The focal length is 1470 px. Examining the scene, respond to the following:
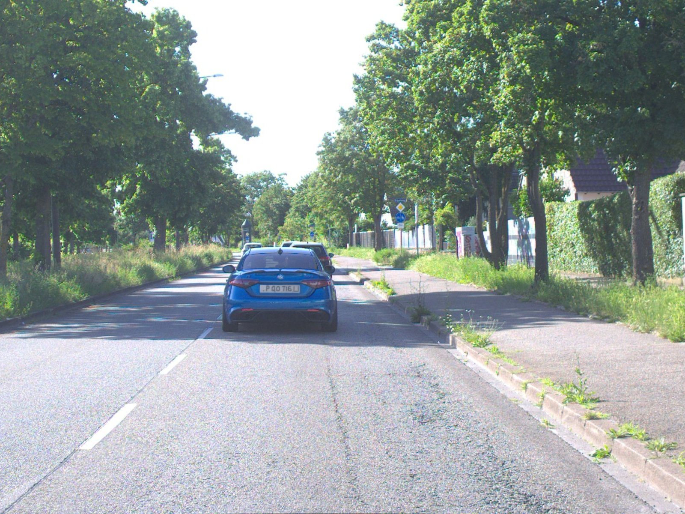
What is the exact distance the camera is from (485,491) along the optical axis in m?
9.33

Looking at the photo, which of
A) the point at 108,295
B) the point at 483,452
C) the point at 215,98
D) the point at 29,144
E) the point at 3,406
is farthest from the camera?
the point at 215,98

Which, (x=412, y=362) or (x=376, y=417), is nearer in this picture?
(x=376, y=417)

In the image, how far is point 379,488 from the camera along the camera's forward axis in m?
9.48

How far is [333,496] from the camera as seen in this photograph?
9017mm

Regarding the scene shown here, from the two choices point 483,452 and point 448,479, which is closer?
point 448,479

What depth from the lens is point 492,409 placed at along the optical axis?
14031 millimetres

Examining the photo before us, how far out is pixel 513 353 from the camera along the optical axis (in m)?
18.7

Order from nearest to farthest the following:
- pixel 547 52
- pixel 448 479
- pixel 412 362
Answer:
pixel 448 479, pixel 412 362, pixel 547 52

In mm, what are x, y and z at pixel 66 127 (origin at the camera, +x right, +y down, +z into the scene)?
(-6730, -3135, 35685)

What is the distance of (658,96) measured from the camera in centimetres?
2626

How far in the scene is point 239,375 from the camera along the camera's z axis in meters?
17.2

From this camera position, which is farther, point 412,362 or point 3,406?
point 412,362

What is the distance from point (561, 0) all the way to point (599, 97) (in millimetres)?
2810

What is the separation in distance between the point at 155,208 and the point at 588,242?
3607 cm

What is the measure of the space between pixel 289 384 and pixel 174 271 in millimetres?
41634

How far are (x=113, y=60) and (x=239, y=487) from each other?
2427 centimetres

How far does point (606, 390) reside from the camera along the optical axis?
13862 mm

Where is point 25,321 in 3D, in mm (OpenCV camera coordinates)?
(-5892, 1203, 27226)

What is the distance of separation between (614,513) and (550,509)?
15.0 inches

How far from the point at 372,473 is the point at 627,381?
5.24 meters

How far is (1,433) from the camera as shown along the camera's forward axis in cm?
1219

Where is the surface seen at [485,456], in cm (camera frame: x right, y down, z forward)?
(105, 146, 1083)
